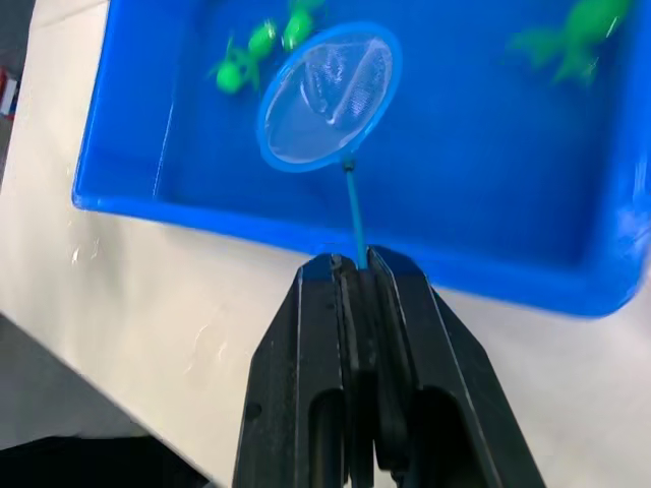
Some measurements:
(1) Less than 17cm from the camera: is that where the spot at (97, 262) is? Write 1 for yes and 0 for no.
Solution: 0
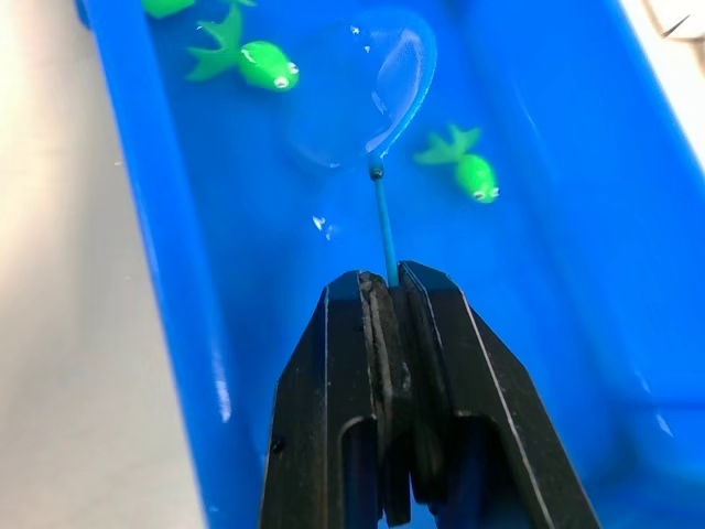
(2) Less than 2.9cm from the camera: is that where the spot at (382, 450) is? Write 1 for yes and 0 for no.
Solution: 0
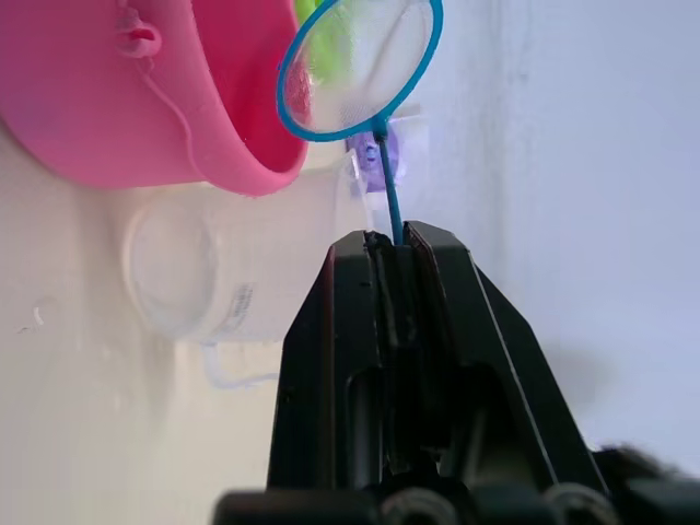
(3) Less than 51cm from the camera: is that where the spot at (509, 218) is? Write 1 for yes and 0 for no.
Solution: 0
